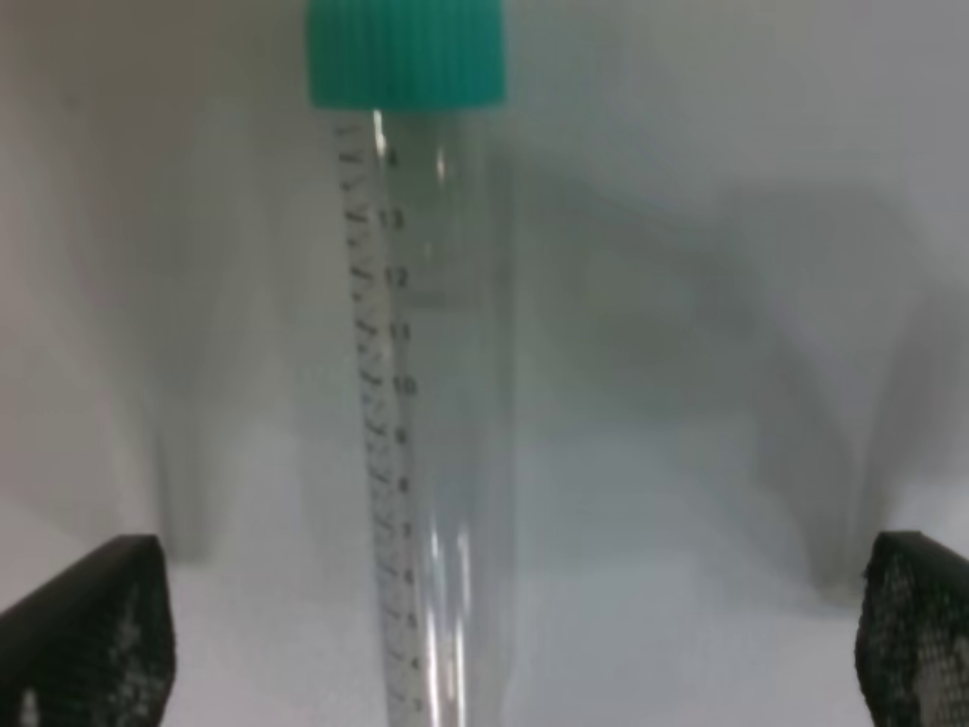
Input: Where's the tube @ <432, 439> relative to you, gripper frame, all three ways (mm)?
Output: Should be 10 mm left, 16 mm up and 12 mm forward.
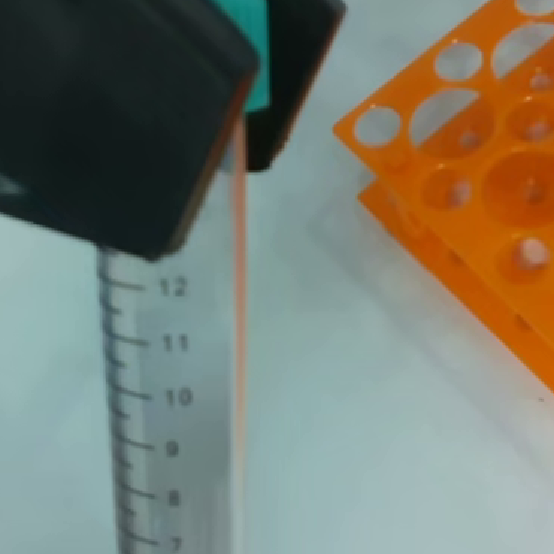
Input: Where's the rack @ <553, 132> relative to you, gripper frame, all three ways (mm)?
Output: Should be 110 mm right, 8 mm up and 195 mm forward.
